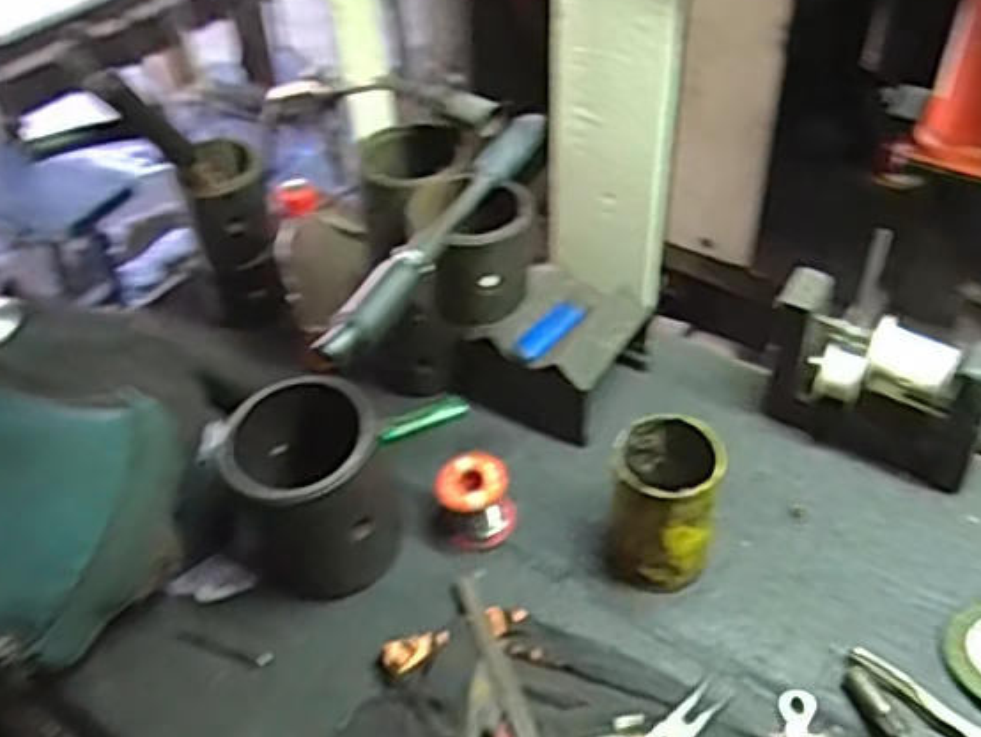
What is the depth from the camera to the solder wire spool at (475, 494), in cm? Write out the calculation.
Edge pixels: (473, 450), (473, 550)
True span parallel to the image plane ≈ 7.8 cm
Apparent span = 550 - 450 = 100 px
Focal length ≈ 1000 px
Depth = focal length * true span / apparent span = 1000 * 7.8 / 100 = 78.0 cm
